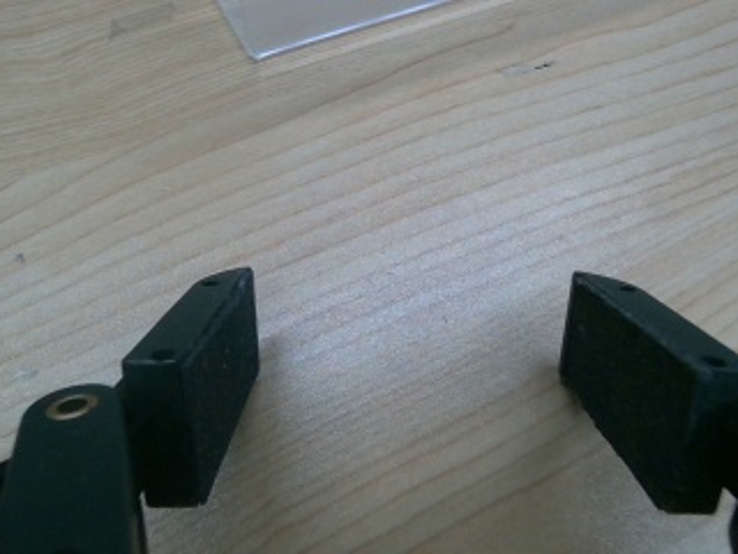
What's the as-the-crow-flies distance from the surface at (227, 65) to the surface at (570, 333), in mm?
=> It's about 127mm.
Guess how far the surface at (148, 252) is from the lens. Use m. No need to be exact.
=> I'd say 0.12m.
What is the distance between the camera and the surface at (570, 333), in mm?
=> Roughly 90mm from the viewpoint.
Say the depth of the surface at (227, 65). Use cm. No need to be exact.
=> Close to 15cm.
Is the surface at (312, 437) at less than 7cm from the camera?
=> no
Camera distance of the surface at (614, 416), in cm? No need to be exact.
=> Roughly 8cm from the viewpoint.
